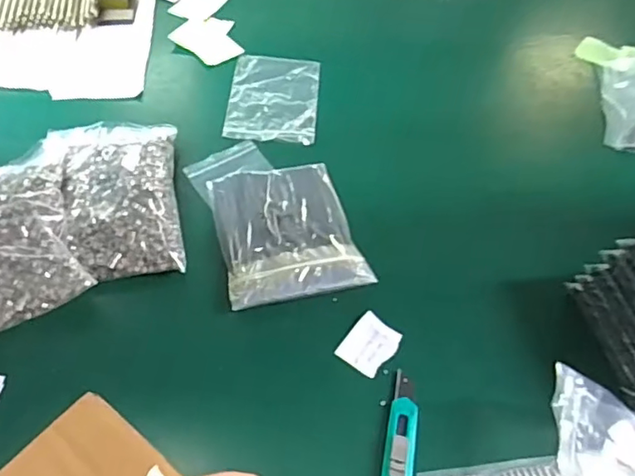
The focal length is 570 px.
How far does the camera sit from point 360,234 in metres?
0.715

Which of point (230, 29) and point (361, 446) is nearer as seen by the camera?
point (361, 446)

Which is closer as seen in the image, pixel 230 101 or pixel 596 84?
pixel 230 101

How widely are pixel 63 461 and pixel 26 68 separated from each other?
2.260 feet

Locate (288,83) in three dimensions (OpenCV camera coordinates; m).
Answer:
(-0.043, -0.228, 0.844)

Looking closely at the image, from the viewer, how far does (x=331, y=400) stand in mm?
562

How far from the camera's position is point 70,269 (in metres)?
0.565

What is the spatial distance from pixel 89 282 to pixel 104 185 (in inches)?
4.92

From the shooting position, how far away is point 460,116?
96.1cm

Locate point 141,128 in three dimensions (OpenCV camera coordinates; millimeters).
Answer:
(-225, -139, 721)

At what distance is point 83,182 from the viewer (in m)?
0.649

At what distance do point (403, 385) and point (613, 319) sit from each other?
0.222 metres

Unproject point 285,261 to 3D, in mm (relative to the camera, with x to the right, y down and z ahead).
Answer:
(-34, 25, 613)

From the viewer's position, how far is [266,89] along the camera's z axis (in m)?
0.832

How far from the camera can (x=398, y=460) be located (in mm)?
503

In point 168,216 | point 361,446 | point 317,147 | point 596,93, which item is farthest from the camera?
point 596,93

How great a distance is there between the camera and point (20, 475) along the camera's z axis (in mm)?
299

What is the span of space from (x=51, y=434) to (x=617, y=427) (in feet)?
1.536

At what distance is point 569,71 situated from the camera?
3.140 feet

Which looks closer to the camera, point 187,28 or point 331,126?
point 331,126

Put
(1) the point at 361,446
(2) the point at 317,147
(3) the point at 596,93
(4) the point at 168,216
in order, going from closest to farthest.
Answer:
(1) the point at 361,446
(4) the point at 168,216
(2) the point at 317,147
(3) the point at 596,93

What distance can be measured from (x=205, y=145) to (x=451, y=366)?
0.410 meters

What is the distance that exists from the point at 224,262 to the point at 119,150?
0.635ft
